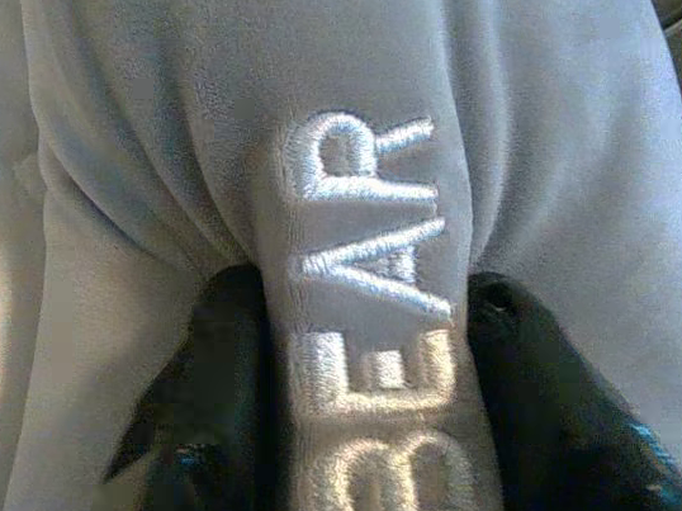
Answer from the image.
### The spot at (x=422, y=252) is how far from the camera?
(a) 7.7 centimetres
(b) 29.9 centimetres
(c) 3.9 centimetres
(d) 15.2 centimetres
a

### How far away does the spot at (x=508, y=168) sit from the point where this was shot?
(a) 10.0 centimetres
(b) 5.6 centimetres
a

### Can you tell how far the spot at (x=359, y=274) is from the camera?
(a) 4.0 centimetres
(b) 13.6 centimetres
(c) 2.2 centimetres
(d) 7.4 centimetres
d

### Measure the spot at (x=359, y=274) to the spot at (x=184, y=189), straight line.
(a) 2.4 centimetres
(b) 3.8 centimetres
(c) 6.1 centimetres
b

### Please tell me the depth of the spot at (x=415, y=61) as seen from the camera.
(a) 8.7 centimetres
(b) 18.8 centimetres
a

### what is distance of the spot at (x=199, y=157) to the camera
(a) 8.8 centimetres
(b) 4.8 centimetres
a

